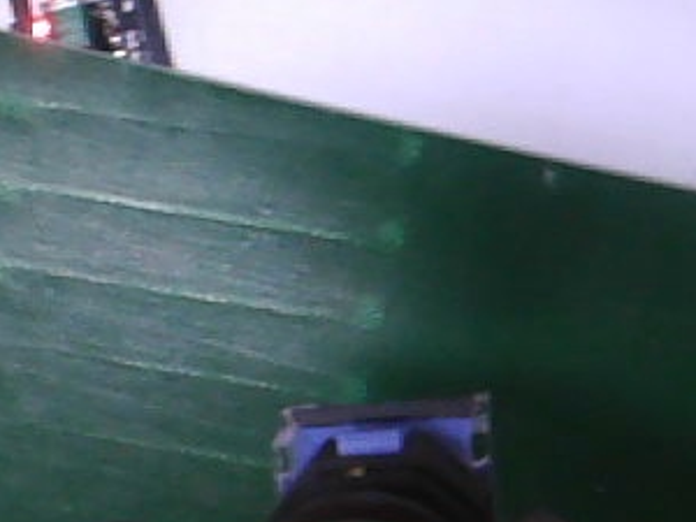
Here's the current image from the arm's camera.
Report the depth value at the surface at (497, 156). A rough figure will do. Spell it out.

eight inches

Checking: how far is the surface at (599, 372) from my camera right now? A rough figure will do. Spell it out.

eight inches

What distance is the surface at (277, 33) from the camera at? A rough figure will do. Spell it out.

eleven inches

What is the distance between the camera and the surface at (581, 374)? A rough figure will do. Spell it out.

eight inches

Find the depth of the surface at (110, 374). A rough figure will do. Spell it out.

eight inches

Estimate the distance between the camera and the surface at (237, 365). A rough figure will do. Spell it out.

eight inches

Distance, the surface at (117, 263) to the surface at (237, 365)? A rough figure will do. Spell it out.

one inch

Depth to the surface at (117, 263), please. A rough figure will do. Spell it out.

eight inches

